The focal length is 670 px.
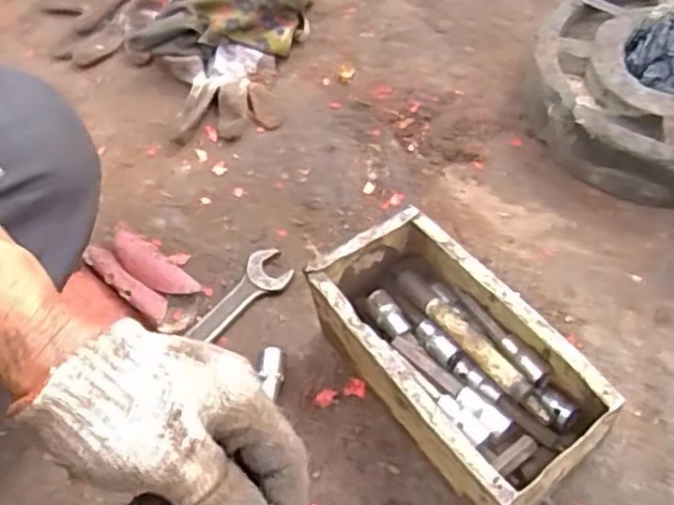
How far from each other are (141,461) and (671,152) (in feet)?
1.49

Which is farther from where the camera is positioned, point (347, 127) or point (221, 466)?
point (347, 127)

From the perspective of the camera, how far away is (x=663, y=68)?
1.858 feet

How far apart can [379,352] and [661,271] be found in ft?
0.86

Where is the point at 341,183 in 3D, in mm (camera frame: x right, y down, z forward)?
(4, -64, 617)

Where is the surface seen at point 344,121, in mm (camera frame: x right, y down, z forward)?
(7, -130, 661)

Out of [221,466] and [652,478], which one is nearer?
[221,466]

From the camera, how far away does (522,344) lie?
0.46m

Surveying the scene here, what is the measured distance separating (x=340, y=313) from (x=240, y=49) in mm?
366

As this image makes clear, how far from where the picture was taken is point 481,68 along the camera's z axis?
674mm

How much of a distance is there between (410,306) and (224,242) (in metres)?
0.18

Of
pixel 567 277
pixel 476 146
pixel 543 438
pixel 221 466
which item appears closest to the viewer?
pixel 221 466

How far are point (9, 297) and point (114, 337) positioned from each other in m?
0.05

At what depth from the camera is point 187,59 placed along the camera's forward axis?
0.68m

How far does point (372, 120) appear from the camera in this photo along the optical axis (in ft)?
2.15

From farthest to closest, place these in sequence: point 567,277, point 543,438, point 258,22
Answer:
point 258,22 > point 567,277 > point 543,438

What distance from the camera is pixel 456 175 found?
1.996ft

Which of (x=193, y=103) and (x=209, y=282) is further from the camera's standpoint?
(x=193, y=103)

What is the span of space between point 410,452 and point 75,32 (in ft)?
1.91

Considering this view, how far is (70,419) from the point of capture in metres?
0.29

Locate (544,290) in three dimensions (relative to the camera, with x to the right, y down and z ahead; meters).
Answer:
(0.169, 0.031, 0.536)

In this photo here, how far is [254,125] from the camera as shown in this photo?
2.178 ft

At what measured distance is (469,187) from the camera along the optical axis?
600mm
